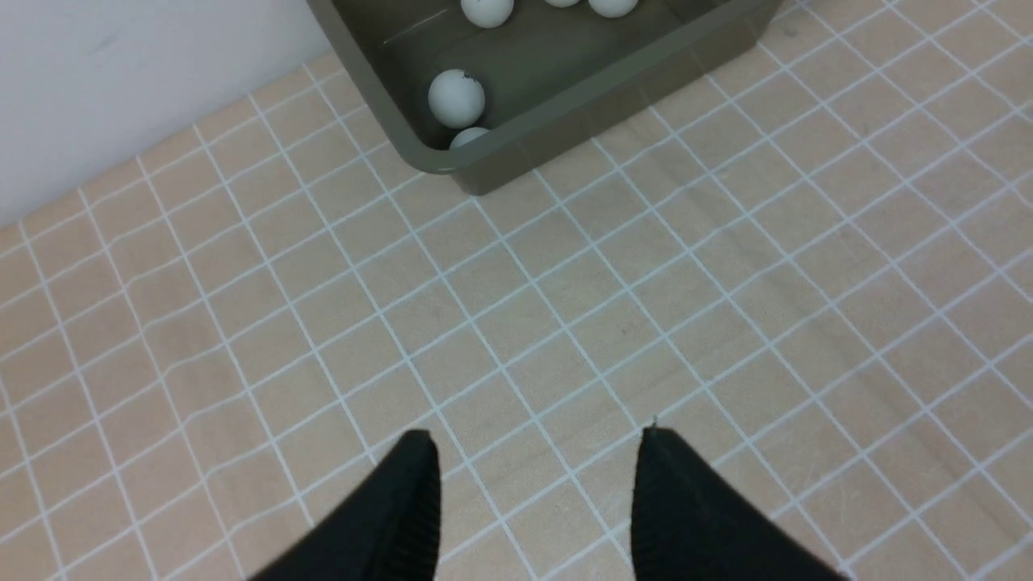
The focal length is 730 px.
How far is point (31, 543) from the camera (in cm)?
44.4
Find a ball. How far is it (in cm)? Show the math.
Position in the image: (457, 91)
Edge pixels: (434, 78), (476, 119)
Size in pixels = sqrt((476 - 434)**2 + (119 - 78)**2) = 59 px
Real size ~ 4.0 cm
Depth = focal length * real size / size in pixels = 730 * 4.0 / 59 = 49.5 cm
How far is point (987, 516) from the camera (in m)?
0.395
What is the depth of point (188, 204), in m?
0.533
